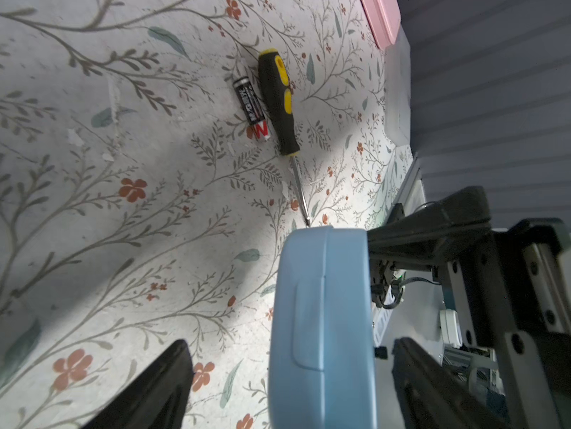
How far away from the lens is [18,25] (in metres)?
0.108

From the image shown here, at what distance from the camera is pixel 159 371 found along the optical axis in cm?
7.6

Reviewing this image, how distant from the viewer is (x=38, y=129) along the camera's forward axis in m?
0.111

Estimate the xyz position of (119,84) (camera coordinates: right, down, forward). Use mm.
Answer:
(-92, -67, 135)

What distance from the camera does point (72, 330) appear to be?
11.6cm

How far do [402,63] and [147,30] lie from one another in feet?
1.501

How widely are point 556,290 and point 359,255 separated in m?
0.098

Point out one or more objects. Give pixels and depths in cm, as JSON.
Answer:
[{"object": "alarm", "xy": [318, 316], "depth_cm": 7.8}]

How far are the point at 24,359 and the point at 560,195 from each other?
78.5 cm

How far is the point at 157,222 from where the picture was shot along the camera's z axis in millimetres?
146

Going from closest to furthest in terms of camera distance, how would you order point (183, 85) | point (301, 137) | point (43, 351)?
1. point (43, 351)
2. point (183, 85)
3. point (301, 137)

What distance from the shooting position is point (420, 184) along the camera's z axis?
602mm

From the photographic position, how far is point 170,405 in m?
0.082

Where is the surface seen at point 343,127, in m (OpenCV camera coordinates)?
(0.078, -0.109, 0.320)

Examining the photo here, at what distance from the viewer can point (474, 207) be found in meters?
0.121

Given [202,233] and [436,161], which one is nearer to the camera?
[202,233]

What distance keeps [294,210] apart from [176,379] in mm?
173

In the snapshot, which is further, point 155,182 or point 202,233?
point 202,233
